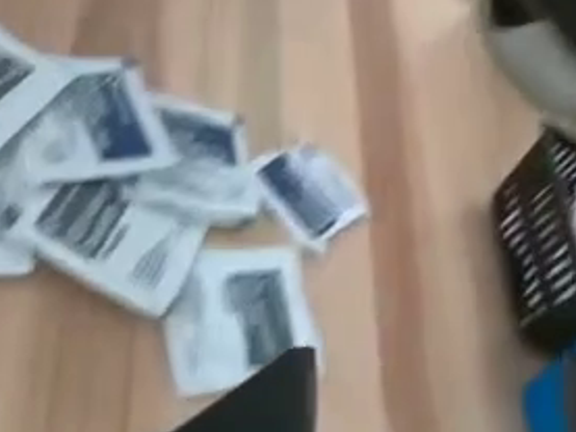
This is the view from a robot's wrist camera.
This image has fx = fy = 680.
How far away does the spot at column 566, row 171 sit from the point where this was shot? 35.4 cm
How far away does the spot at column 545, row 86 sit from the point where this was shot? 44.2 cm
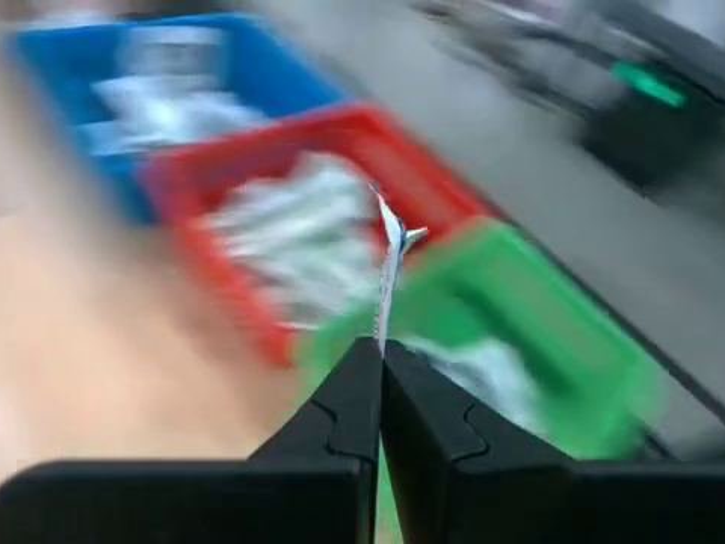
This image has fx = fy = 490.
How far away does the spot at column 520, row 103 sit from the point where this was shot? 264.4 cm
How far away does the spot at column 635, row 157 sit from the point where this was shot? 239.7 cm
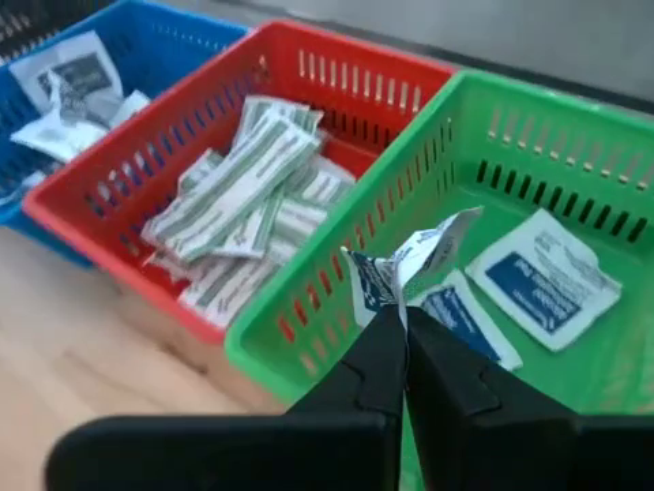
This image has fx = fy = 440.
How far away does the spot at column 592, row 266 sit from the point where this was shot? 17.8 cm
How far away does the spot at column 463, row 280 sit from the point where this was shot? 18.6 cm
